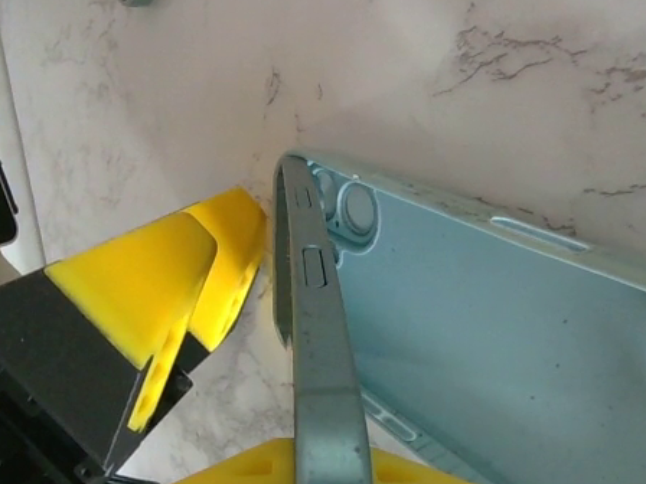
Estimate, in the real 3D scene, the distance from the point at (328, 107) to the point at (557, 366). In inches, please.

Just about 4 inches.

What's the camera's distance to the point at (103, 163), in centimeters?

The point at (103, 163) sits about 37 centimeters away.

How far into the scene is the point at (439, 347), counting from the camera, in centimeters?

I'd estimate 14 centimeters.

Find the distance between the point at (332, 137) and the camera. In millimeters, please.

It's roughly 179 millimeters from the lens.

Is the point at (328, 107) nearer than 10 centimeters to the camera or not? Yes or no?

No

